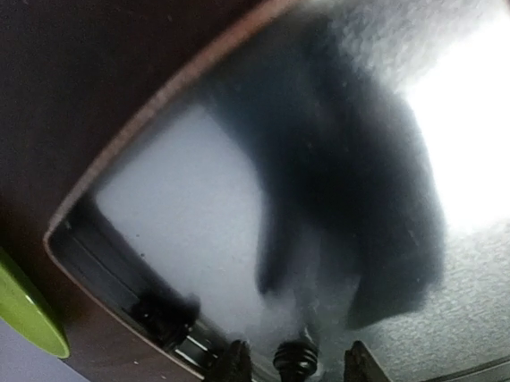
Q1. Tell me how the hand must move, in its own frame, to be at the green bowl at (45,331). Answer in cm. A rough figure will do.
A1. 20 left, 8 down and 4 forward

